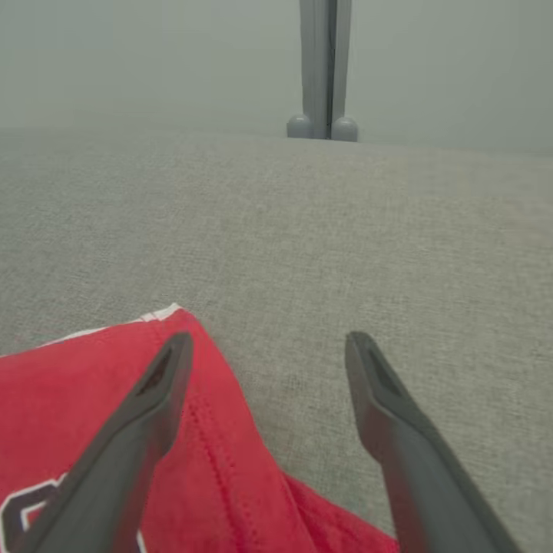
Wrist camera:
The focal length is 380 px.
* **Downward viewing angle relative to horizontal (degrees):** 44°
